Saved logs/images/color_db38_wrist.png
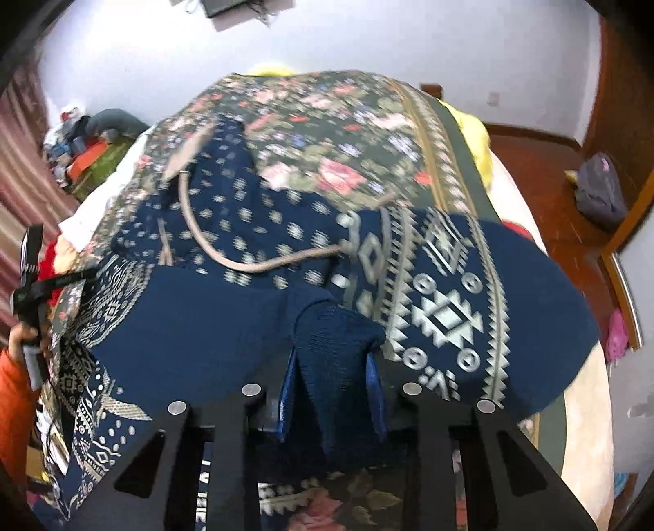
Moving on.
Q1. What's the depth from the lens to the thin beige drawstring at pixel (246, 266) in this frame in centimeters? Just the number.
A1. 19.2

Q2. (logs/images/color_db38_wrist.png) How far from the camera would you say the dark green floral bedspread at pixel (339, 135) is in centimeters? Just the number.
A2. 28.2

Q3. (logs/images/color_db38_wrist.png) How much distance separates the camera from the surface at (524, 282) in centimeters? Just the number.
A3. 13.9

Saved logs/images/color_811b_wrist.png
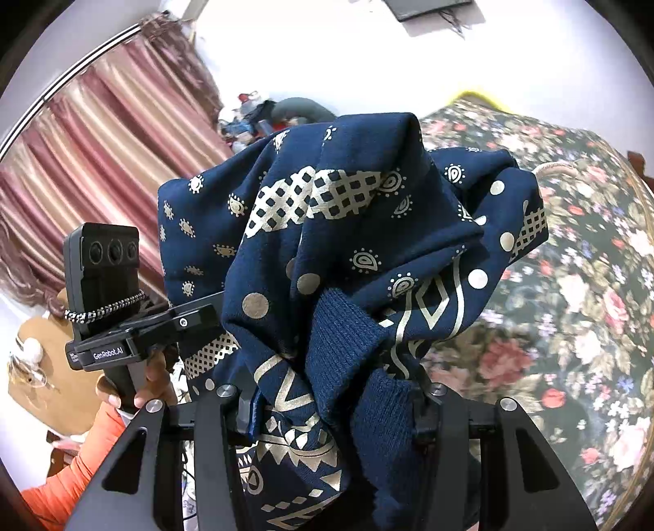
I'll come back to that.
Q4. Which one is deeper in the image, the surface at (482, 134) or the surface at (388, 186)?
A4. surface at (482, 134)

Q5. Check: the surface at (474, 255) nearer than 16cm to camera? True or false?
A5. True

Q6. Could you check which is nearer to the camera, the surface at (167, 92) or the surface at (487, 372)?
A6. surface at (487, 372)

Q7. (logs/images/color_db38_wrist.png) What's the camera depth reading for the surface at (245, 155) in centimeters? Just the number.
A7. 24.5

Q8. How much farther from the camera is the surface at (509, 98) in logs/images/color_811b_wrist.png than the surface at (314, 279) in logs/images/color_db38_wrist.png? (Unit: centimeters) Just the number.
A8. 58.6

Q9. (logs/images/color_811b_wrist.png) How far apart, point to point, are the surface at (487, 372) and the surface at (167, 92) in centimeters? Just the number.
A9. 228.2

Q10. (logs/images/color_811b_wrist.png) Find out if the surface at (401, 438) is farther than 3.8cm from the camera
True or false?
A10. True

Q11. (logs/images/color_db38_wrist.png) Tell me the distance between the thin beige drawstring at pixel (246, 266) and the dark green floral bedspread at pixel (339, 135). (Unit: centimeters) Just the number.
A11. 20.7

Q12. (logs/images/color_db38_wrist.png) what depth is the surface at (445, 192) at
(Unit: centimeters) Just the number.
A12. 22.0

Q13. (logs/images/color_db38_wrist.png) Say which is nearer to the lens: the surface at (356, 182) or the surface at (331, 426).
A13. surface at (331, 426)

